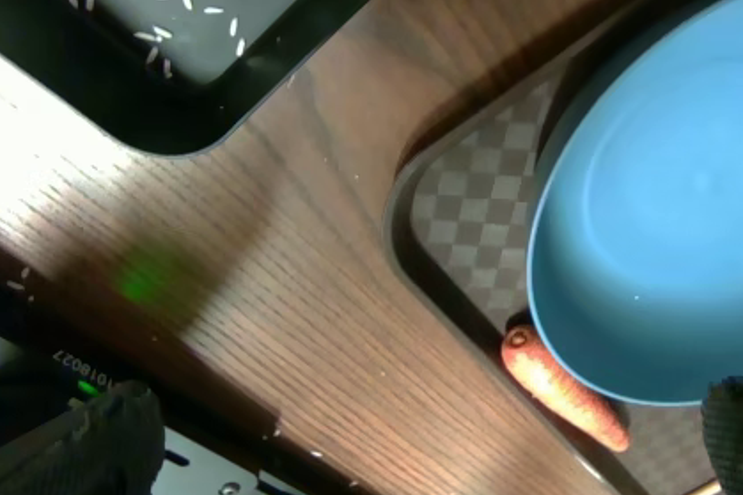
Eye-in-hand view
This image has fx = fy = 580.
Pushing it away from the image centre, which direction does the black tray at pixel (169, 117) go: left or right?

left

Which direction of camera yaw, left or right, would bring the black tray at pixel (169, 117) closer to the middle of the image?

left

